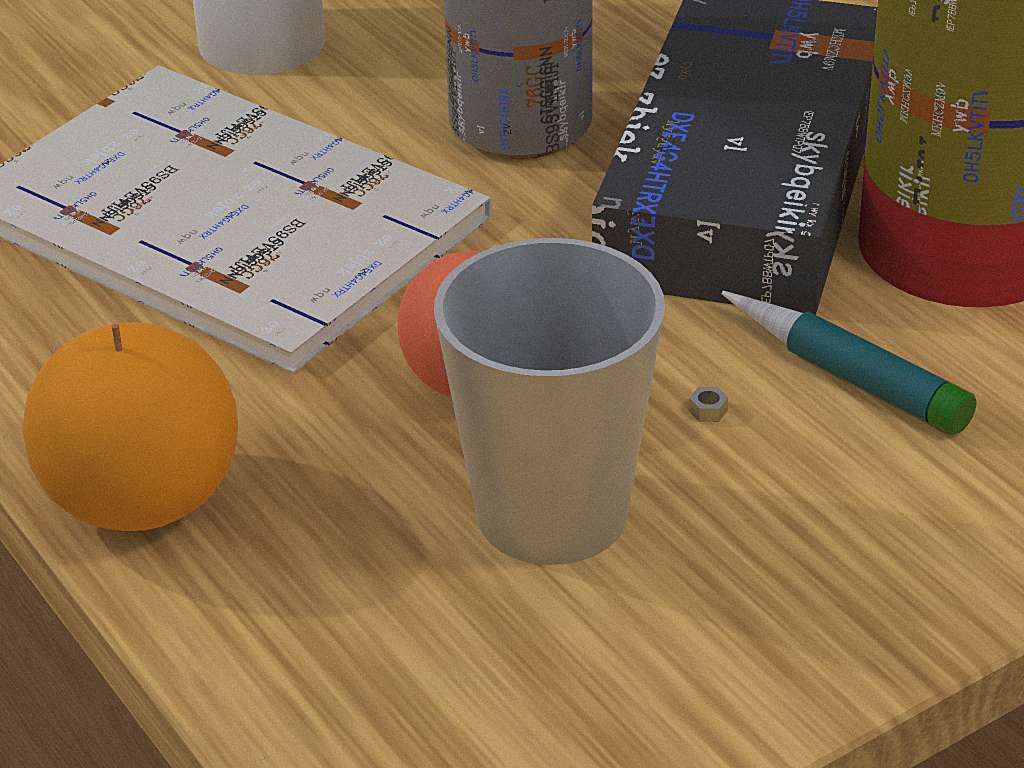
[request] What's the camera depth reading for the book @ x=230, y=215? In centimeters, please. Number only.
[reply] 98.6
[request] Any idea how far the spot at pixel x=976, y=147 is from the spot at pixel x=15, y=714? In centimeters, please. Number only.
[reply] 110.1
[request] depth from camera for the spot at pixel x=323, y=217
In centimeters, please. Number only.
[reply] 98.3
[request] What's the range from the camera to the box @ x=744, y=150? In centimeters, please. Number only.
[reply] 96.3
[request] Which would the camera see as farther away: the spot at pixel x=107, y=110 or the cup @ x=550, y=422?
[reply] spot at pixel x=107, y=110
[request] camera to the marker @ x=865, y=364 distance pls
In centimeters, please. Number only.
[reply] 89.2
[request] What is the depth value of the spot at pixel x=863, y=530? In centimeters, please. Number only.
[reply] 84.1
